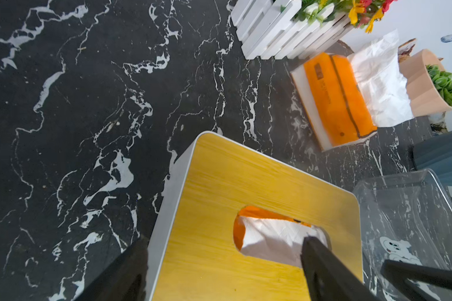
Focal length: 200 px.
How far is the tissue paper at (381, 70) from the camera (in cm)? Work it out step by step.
True span ≈ 14.0 cm
Edge pixels: (371, 41), (400, 123)
Apparent span = √((400 - 371)² + (123 - 41)²) = 87 px
Distance from the camera = focal length · true span / apparent span = 200 · 14.0 / 87 = 32.2 cm
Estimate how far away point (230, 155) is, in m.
0.170
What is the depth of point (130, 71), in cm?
24.6
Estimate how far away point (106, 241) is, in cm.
19.0
